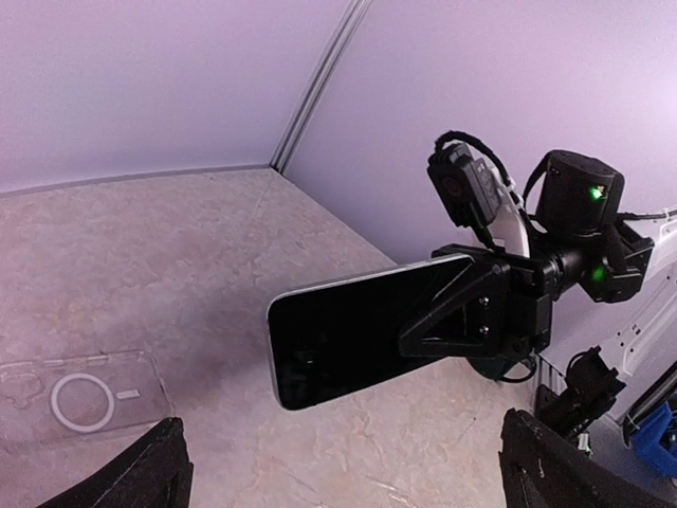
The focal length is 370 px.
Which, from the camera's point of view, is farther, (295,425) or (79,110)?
(79,110)

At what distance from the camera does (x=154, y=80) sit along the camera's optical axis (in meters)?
0.48

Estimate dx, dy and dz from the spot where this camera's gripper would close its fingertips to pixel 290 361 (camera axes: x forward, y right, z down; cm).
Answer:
(9.7, -2.8, 0.6)

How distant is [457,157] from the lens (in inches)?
8.76

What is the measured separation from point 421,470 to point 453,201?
0.28 m

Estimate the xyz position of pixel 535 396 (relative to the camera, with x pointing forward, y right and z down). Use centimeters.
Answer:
(56.4, 34.4, 24.9)

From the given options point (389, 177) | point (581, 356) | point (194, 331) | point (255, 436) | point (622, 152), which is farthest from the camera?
point (389, 177)

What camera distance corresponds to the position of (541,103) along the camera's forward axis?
1.922 ft

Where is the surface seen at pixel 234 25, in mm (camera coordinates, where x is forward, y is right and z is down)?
(522, -175, -378)

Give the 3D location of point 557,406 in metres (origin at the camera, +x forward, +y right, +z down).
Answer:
(0.479, 0.338, 0.236)

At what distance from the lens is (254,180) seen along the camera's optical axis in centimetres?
73.1

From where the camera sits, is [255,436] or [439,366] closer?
[255,436]

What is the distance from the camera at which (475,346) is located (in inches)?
9.24

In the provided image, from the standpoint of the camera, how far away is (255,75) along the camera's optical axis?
2.107 feet

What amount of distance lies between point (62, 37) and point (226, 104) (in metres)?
0.35

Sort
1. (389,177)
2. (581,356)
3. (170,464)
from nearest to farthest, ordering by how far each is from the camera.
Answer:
(170,464), (581,356), (389,177)

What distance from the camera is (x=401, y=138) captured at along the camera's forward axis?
2.436ft

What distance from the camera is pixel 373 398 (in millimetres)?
404

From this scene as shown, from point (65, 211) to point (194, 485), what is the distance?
369 millimetres

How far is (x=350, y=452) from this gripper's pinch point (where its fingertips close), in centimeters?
27.3

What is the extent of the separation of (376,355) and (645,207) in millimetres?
639

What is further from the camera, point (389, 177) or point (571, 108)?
point (389, 177)

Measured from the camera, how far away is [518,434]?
0.08 m

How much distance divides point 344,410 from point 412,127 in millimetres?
571

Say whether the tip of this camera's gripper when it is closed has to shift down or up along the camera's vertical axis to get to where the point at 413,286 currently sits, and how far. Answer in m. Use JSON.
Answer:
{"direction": "up", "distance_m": 0.032}

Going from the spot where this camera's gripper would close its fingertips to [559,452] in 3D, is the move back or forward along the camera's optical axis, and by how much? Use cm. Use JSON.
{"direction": "back", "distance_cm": 2.8}

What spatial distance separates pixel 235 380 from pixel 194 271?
0.16m
